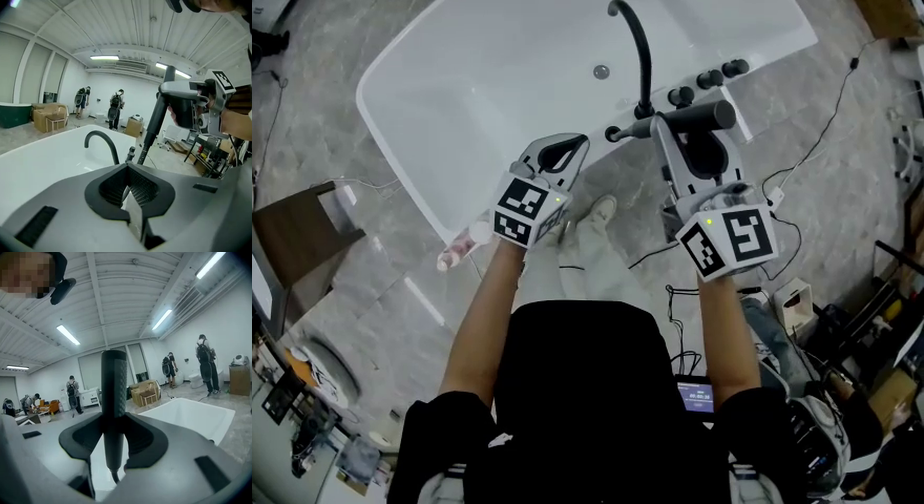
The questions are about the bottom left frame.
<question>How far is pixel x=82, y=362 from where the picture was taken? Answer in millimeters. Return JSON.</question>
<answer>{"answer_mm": 3403}</answer>
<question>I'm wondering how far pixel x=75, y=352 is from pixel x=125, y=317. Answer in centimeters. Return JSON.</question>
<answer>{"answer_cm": 281.2}</answer>
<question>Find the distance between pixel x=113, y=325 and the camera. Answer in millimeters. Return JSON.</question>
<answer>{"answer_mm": 2281}</answer>
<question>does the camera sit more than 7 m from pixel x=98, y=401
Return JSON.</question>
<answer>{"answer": false}</answer>
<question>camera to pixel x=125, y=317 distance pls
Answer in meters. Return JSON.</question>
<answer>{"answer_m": 2.052}</answer>
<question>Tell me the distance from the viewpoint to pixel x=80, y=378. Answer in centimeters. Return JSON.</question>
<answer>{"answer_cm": 334.5}</answer>
